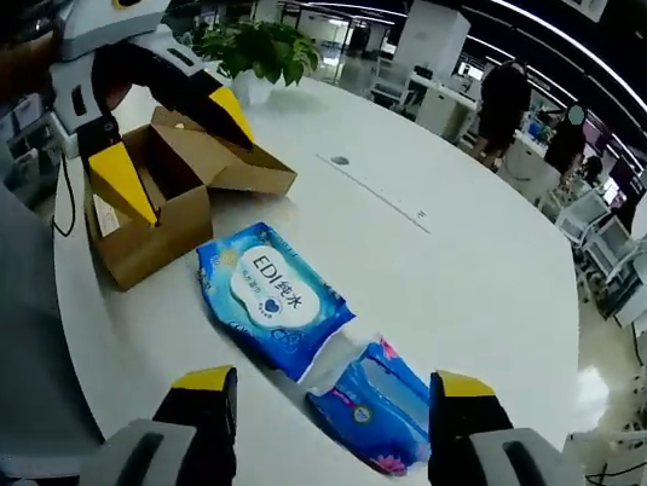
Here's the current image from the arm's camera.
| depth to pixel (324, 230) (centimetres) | 39.2 |
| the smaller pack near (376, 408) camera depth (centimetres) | 17.7 |
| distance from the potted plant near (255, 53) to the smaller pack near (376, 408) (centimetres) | 82.7 |
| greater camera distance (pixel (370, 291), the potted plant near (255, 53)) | potted plant near (255, 53) |
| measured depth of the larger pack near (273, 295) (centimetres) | 26.3 |
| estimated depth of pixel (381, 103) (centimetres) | 306.7 |
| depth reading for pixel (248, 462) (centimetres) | 16.5 |
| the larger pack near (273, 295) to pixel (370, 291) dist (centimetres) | 13.3 |
